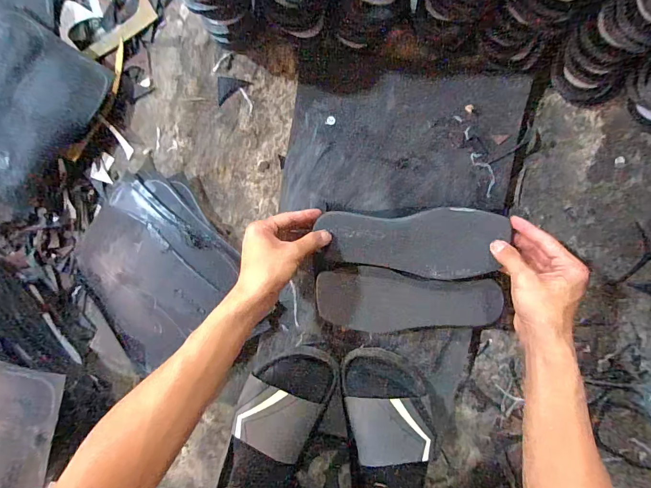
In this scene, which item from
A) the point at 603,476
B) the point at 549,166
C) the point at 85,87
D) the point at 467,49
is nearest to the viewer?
the point at 603,476

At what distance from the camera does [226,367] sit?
37.0cm

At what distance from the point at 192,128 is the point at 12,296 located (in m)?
0.37

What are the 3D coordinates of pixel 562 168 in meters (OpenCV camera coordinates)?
(0.311, -0.099, 0.473)

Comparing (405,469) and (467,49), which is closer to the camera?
(467,49)

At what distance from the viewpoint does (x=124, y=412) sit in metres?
0.32

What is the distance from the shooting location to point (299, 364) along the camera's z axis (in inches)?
19.72

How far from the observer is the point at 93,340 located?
0.57 metres

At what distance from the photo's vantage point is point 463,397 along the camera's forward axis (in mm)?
508

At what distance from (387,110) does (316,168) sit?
119 mm

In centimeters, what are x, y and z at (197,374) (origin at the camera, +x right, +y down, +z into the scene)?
(-12.3, 12.5, 34.6)

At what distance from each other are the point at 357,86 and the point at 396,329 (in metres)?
0.33

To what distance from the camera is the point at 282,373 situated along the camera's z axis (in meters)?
0.50

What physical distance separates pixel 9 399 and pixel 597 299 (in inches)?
30.34

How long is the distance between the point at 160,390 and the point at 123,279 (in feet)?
0.74

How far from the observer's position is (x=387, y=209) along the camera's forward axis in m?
0.48

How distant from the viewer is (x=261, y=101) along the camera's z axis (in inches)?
19.15

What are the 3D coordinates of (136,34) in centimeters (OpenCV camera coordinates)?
(-27.4, -30.3, 52.1)

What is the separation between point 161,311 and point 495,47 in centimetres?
53.3

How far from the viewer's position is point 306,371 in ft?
1.64

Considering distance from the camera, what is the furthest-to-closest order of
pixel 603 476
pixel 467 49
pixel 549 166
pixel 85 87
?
pixel 85 87
pixel 549 166
pixel 467 49
pixel 603 476

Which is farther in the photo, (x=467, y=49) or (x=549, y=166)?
(x=549, y=166)

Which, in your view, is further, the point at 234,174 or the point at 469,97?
the point at 234,174
